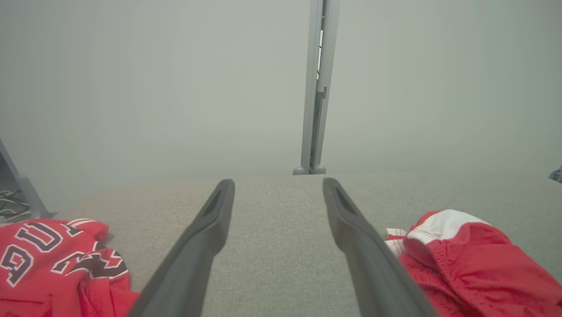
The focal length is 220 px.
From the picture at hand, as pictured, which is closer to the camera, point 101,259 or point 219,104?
point 101,259

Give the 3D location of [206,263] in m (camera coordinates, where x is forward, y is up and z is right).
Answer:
(0.070, -0.034, -0.024)

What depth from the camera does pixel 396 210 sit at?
0.35 metres

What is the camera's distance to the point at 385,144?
75.1cm

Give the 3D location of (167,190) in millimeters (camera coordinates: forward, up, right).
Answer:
(419, -60, -217)

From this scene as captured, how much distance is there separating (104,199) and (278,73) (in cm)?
50.3

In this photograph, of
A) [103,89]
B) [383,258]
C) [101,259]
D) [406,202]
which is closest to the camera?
[383,258]

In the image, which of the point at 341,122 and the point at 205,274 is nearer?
the point at 205,274

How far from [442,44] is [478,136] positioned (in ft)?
1.16

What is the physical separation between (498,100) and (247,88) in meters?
0.79

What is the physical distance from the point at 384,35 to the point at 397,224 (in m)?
0.53

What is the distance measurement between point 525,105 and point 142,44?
1.18m

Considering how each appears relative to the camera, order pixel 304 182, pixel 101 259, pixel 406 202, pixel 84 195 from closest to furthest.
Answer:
pixel 101 259
pixel 406 202
pixel 304 182
pixel 84 195

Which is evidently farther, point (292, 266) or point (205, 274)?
point (292, 266)

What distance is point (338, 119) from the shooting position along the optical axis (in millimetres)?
710

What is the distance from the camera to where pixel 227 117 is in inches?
26.50

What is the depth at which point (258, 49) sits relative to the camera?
601mm

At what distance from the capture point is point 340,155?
0.77 meters

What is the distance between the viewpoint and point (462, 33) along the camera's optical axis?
607 millimetres

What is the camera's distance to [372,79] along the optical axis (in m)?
0.66

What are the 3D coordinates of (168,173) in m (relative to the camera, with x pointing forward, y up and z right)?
(0.742, -0.050, -0.378)

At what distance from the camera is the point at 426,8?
0.58m

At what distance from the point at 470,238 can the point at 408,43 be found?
588 millimetres
